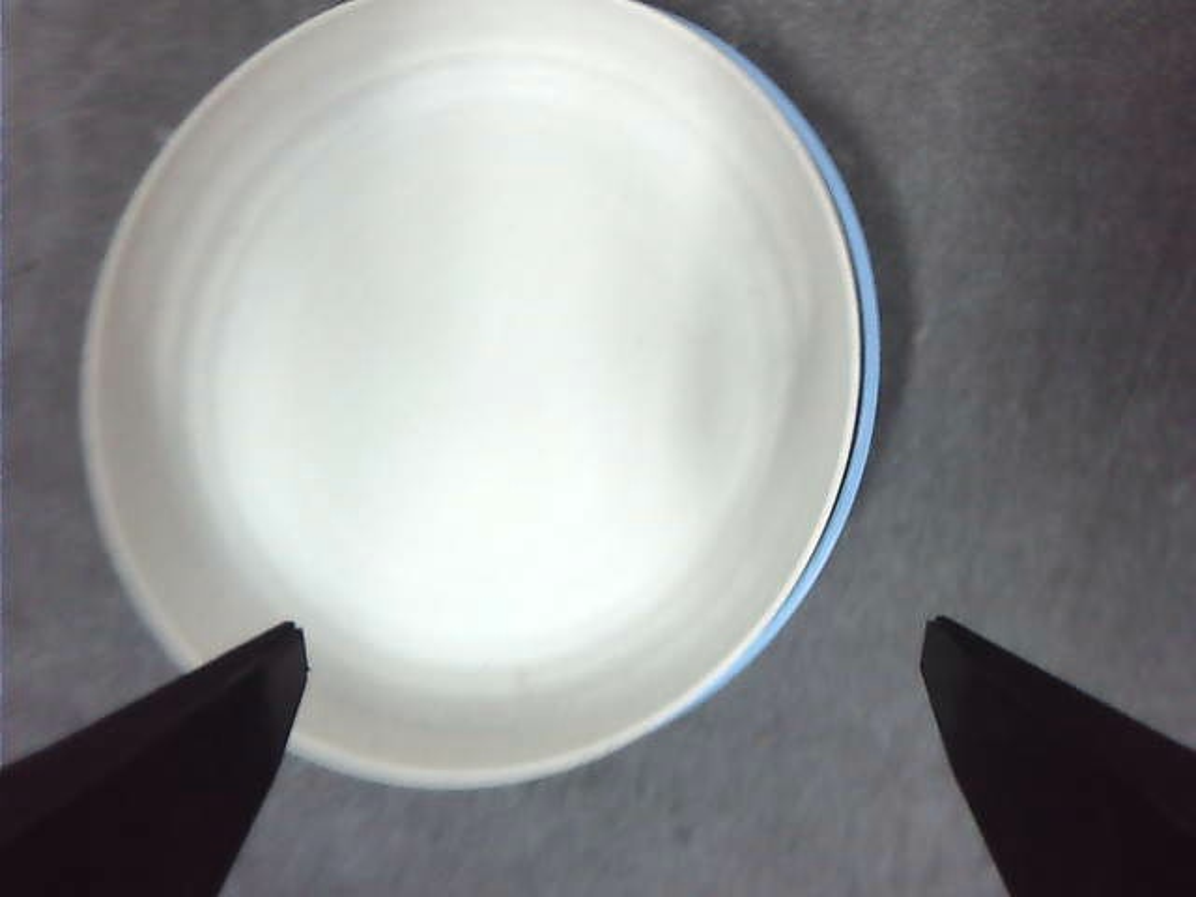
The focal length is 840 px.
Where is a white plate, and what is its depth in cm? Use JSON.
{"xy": [479, 384], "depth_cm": 24.8}
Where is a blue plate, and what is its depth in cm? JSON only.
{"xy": [871, 376], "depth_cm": 20.1}
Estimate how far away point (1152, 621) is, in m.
0.204
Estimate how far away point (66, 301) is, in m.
0.291
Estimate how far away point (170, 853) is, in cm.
9.3
